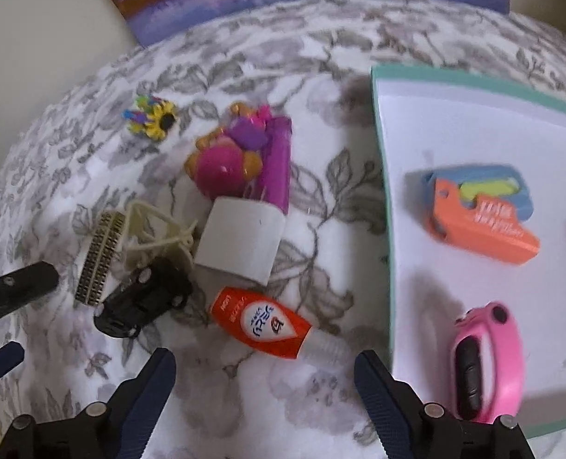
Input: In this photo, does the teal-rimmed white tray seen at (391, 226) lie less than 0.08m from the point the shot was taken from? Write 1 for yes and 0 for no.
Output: 0
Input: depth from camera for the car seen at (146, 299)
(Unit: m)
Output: 0.151m
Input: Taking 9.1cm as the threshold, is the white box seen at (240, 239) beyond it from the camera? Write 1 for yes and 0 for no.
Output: 1
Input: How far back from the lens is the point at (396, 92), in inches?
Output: 7.3in
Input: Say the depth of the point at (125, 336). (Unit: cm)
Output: 16.4cm
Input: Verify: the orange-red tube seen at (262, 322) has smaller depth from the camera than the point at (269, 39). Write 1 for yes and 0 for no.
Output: 1
